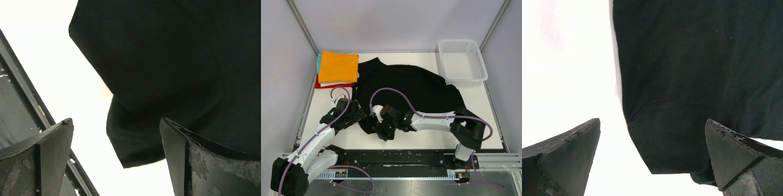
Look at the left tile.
How far ahead of the fingertips is the black rail seen at (15,70), measured along the gripper's pointing direction, in cm?
Answer:
7.4 cm
By how much, and which way, is the black rail seen at (15,70) off to the side of the gripper, in cm?
Answer:
11.7 cm left
